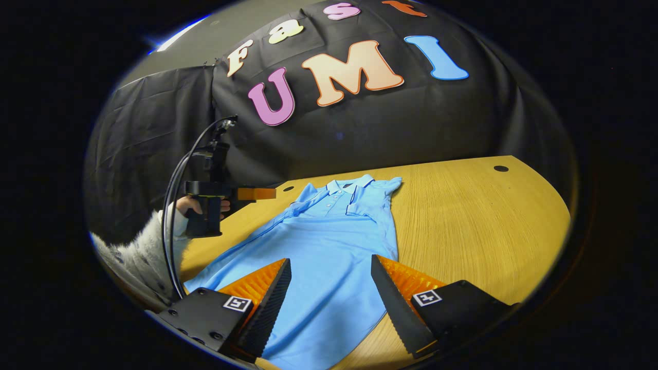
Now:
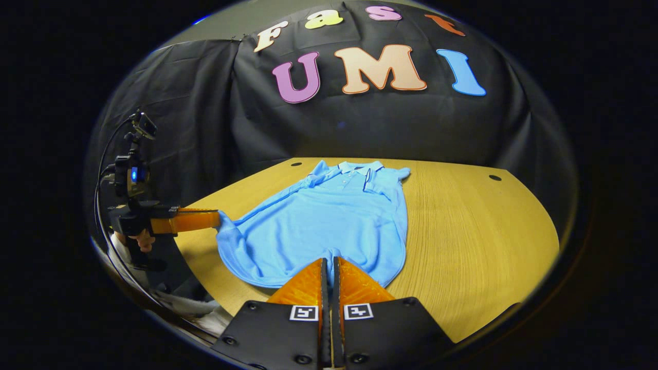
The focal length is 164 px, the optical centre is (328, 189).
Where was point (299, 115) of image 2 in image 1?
[283, 137]
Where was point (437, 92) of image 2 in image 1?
[417, 84]
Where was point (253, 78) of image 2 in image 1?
[233, 105]
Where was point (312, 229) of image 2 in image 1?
hidden
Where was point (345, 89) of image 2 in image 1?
[320, 102]
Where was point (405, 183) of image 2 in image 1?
[395, 196]
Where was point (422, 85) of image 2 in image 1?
[399, 80]
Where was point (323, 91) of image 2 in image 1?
[299, 108]
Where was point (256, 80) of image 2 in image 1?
[236, 106]
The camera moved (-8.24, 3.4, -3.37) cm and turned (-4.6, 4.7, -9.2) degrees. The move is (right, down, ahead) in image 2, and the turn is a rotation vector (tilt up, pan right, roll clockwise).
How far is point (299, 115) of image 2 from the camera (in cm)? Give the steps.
Match in image 1: (283, 137)
Lens distortion: too large to triangulate
Depth: about 72.9 cm
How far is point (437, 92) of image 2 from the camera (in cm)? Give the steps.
Match in image 1: (417, 84)
Lens distortion: too large to triangulate
Depth: about 43.3 cm
